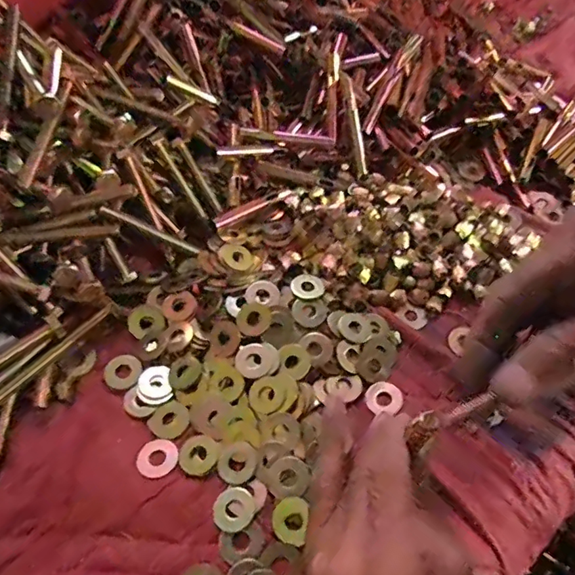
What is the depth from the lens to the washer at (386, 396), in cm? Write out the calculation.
Opposite edges: (364, 398), (403, 398)
Actual size parallel to the image plane ≈ 2.7 cm
Apparent size = 403 - 364 = 39 px
Focal length ≈ 510 px
Distance from the camera = focal length · actual size / apparent size = 510 · 2.7 / 39 = 35.3 cm
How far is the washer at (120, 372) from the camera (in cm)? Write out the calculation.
Opposite edges: (103, 370), (142, 370)
Actual size parallel to the image plane ≈ 2.7 cm
Apparent size = 142 - 103 = 39 px
Distance from the camera = focal length · actual size / apparent size = 510 · 2.7 / 39 = 35.3 cm
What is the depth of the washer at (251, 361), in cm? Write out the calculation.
Opposite edges: (234, 362), (273, 362)
Actual size parallel to the image plane ≈ 2.6 cm
Apparent size = 273 - 234 = 39 px
Distance from the camera = focal length · actual size / apparent size = 510 · 2.6 / 39 = 34.0 cm
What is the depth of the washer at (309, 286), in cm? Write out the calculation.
Opposite edges: (289, 287), (325, 287)
Actual size parallel to the image plane ≈ 2.6 cm
Apparent size = 325 - 289 = 36 px
Distance from the camera = focal length · actual size / apparent size = 510 · 2.6 / 36 = 36.8 cm
